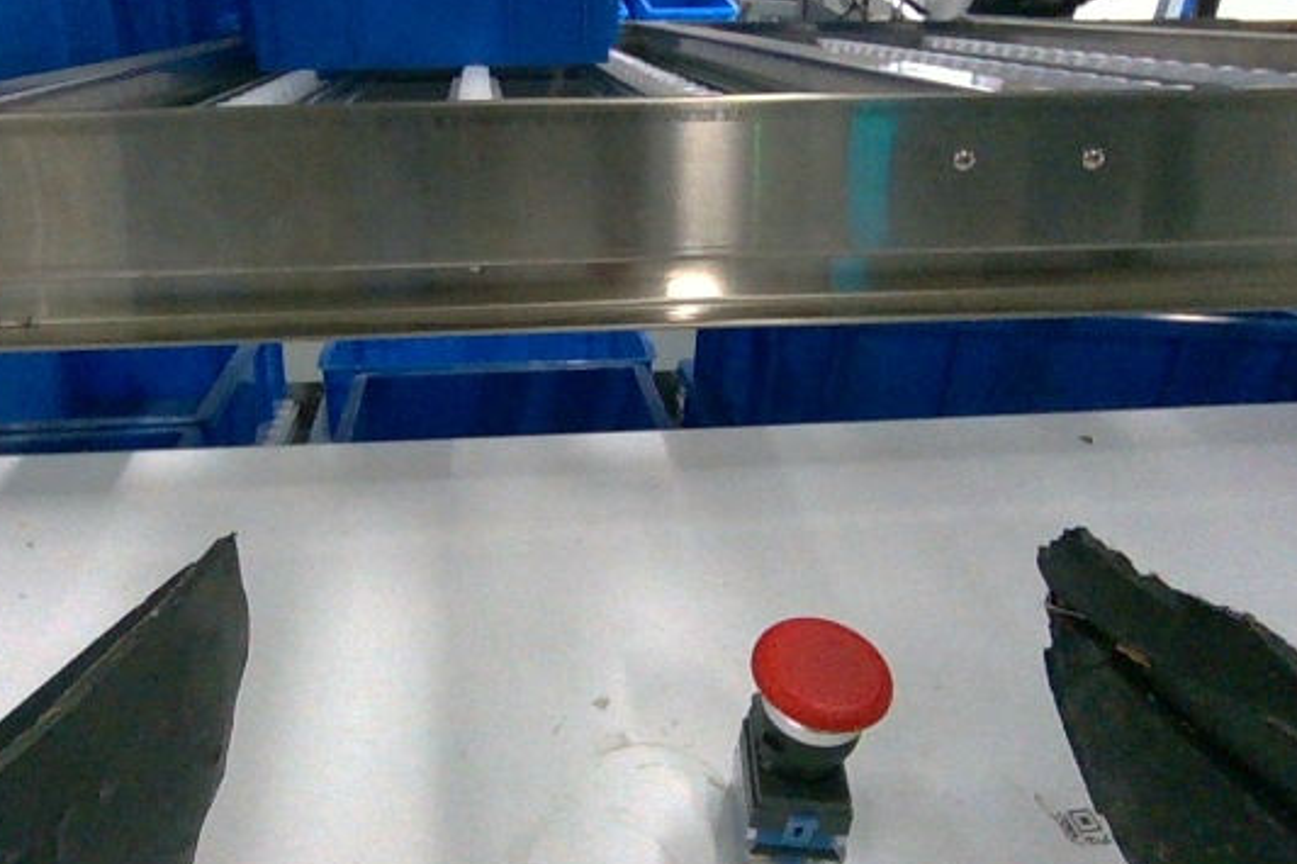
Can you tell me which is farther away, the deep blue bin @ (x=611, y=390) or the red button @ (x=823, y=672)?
the deep blue bin
